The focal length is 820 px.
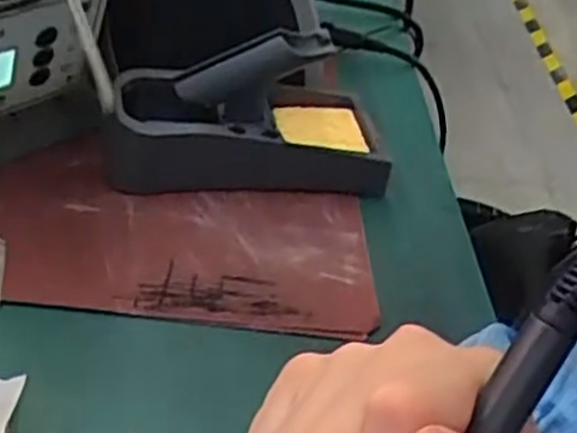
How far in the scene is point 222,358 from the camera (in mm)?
399

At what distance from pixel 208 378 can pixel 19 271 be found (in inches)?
4.42

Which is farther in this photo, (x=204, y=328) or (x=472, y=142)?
(x=472, y=142)

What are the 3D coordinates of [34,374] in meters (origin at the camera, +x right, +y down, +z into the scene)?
(-0.117, 0.073, 0.373)

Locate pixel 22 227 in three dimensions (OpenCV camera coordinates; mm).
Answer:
(-147, 6, 447)

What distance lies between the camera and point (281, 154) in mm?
487

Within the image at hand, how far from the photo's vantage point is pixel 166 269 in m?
0.44

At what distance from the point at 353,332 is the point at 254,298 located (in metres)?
0.06

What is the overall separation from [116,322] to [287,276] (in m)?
0.10

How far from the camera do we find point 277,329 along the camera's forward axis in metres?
0.42

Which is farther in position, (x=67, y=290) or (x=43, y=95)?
(x=43, y=95)

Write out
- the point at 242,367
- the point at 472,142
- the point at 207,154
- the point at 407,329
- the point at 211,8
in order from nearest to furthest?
1. the point at 407,329
2. the point at 242,367
3. the point at 207,154
4. the point at 211,8
5. the point at 472,142

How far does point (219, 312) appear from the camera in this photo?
42.2cm

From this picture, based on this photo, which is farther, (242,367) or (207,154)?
(207,154)

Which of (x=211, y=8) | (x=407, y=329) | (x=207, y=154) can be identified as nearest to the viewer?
(x=407, y=329)

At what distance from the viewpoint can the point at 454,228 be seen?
0.50 m

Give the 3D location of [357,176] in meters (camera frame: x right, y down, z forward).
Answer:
(0.042, -0.024, 0.505)

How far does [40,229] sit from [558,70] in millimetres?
2033

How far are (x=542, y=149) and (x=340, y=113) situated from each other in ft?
5.00

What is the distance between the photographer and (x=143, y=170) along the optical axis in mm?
476

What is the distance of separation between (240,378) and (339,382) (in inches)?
6.29

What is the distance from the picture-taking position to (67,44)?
493 millimetres

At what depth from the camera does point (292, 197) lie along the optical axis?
50.0 cm
